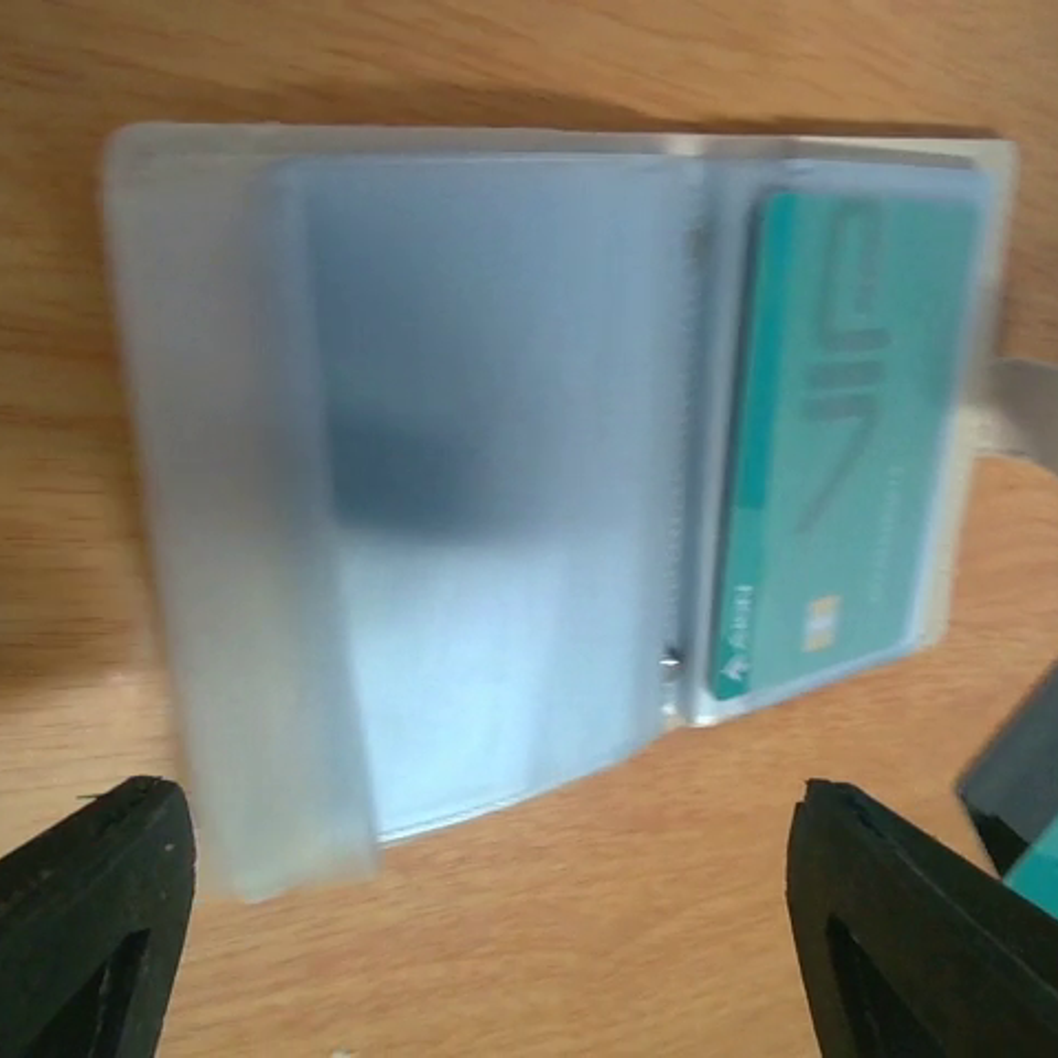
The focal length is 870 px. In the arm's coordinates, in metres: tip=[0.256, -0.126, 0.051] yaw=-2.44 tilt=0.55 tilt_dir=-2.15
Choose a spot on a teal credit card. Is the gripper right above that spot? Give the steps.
Teal credit card: at (860, 276)
Where the gripper would land: (371, 695)
Error right in the image ≈ 0.087 m
Error up in the image ≈ 0.057 m
Image right, in the arm's axes = (cos(yaw), sin(yaw)) = (cos(-2.44), sin(-2.44)) = (-0.764, -0.645)
Image up, in the arm's axes = (-sin(yaw), cos(yaw)) = (0.645, -0.764)
Move = error right × image right + error up × image up = 0.087 × (-0.764, -0.645) + 0.057 × (0.645, -0.764) = (-0.030, -0.100) m
New position = tip + move = (0.256, -0.126) + (-0.030, -0.100) = (0.226, -0.226) m
Distance to move = √((-0.030)² + (-0.100)²) = 0.104 m
Lined up (within 0.02 m)? 0.104 ≥ 0.02, so no
